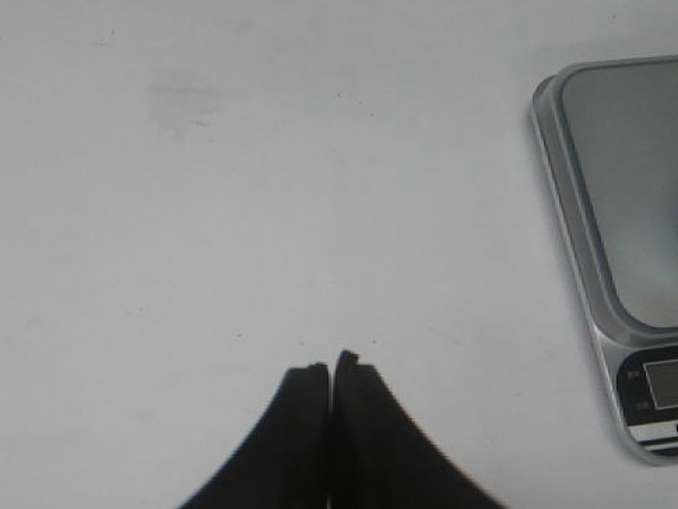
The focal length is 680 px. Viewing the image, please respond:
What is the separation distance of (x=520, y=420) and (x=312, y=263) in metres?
0.126

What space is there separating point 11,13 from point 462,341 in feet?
1.015

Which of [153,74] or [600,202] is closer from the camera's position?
[600,202]

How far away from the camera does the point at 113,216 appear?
0.351 meters

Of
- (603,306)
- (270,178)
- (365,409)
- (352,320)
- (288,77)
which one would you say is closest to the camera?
(365,409)

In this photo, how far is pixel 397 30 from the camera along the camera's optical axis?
40.5cm

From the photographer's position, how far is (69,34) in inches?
15.26

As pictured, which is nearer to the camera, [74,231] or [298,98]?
[74,231]

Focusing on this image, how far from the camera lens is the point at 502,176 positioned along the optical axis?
0.375 meters

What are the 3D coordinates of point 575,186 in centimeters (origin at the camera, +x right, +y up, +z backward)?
(11.5, 3.3, -33.6)

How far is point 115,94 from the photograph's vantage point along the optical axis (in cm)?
37.6

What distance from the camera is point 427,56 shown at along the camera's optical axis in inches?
15.75

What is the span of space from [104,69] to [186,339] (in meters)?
0.163

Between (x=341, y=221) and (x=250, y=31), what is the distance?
129 mm

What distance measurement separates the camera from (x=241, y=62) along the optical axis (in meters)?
0.389

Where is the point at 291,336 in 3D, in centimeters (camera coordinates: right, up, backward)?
(-2.3, -4.0, -33.5)

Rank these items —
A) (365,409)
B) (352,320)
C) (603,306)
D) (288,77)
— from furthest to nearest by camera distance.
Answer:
(288,77)
(352,320)
(603,306)
(365,409)

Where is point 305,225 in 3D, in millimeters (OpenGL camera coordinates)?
(-17, 15, -356)

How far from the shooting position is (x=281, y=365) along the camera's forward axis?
0.329 m

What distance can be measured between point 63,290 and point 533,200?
9.69 inches

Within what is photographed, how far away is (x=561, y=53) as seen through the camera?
0.406 metres

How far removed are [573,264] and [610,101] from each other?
8.6 cm

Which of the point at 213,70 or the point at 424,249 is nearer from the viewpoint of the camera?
the point at 424,249
